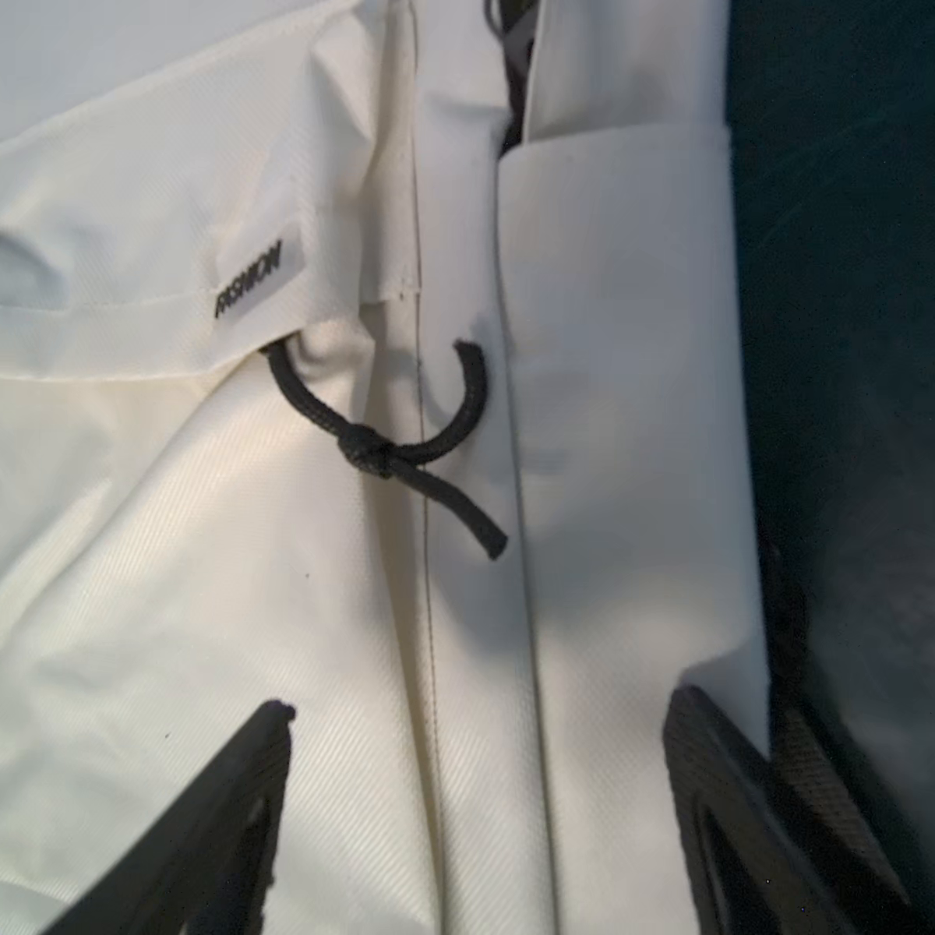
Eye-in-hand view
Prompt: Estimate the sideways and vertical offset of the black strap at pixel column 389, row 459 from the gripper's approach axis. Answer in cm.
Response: left 2.0 centimeters; up 3.9 centimeters

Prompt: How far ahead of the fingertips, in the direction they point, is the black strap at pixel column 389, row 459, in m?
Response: 0.034 meters

